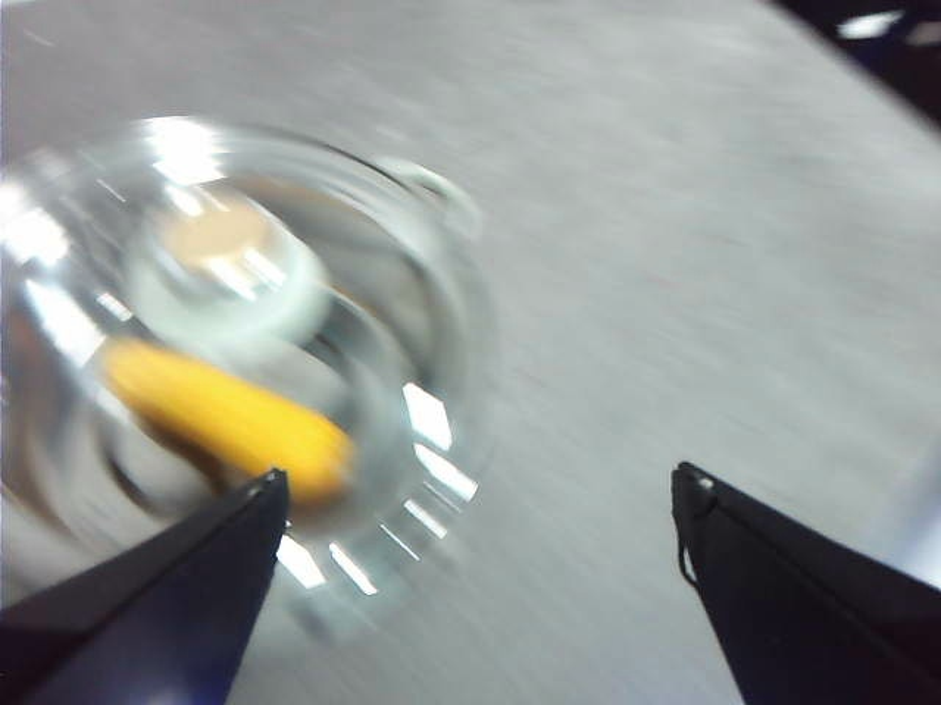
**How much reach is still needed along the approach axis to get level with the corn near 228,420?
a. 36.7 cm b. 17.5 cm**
b

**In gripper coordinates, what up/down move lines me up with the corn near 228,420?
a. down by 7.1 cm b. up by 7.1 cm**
a

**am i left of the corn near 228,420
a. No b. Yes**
a

